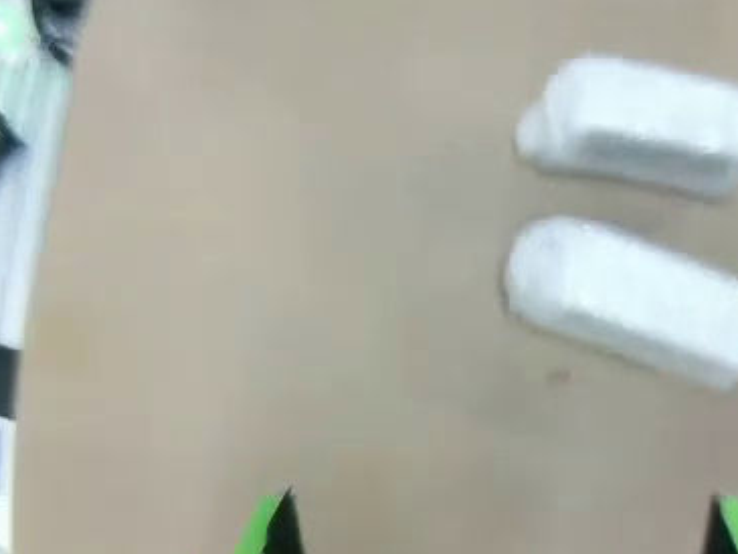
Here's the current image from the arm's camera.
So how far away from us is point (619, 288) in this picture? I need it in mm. 397 mm or so.
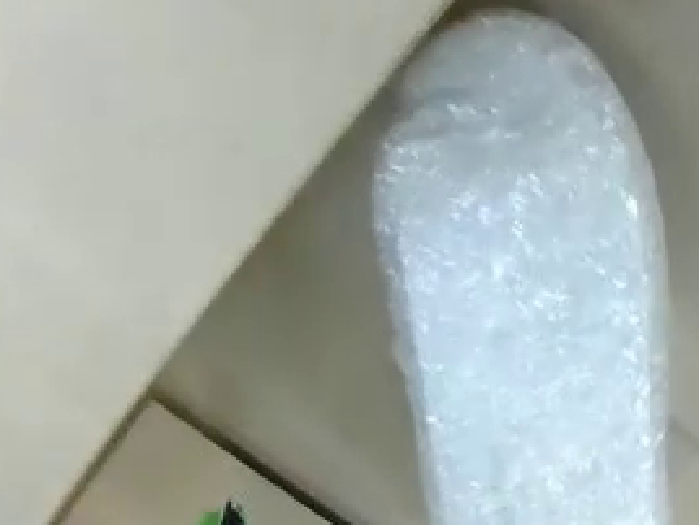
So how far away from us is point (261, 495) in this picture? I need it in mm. 288 mm or so.
